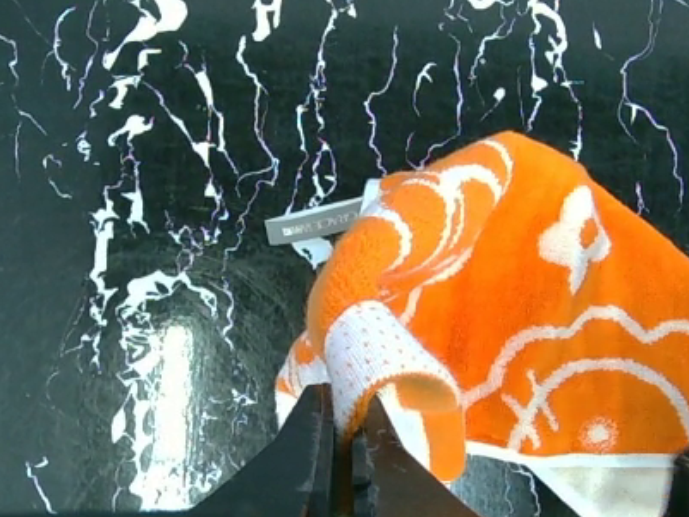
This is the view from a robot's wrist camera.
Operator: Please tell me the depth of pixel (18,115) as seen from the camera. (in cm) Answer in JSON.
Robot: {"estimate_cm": 32.9}
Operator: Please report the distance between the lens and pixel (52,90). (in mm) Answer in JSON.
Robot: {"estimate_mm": 332}
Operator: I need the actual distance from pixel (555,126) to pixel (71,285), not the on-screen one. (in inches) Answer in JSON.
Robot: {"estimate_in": 9.9}
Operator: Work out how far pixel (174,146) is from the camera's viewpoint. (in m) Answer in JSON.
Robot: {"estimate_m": 0.332}
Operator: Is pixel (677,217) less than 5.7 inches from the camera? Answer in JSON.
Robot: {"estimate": false}
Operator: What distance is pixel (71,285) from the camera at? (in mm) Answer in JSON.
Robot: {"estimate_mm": 323}
